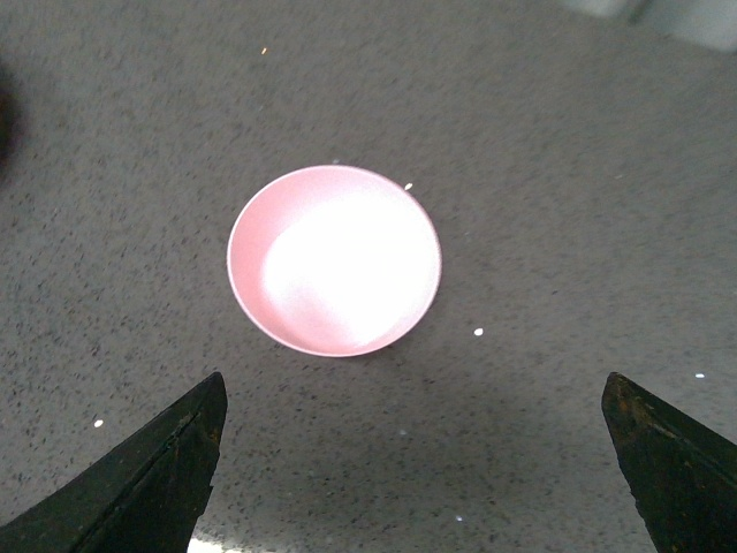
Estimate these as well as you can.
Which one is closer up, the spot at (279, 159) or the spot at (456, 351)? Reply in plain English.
It's the spot at (456, 351).

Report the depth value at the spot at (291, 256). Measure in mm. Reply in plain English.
It's about 299 mm away.

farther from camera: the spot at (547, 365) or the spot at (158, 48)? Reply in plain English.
My answer is the spot at (158, 48).

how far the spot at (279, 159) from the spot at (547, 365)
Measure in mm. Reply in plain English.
Straight line: 236 mm.

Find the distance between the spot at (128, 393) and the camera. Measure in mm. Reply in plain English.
It's roughly 258 mm from the lens.

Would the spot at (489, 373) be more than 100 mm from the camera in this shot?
Yes.

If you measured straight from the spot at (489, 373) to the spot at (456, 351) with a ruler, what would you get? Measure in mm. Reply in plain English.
It's about 25 mm.

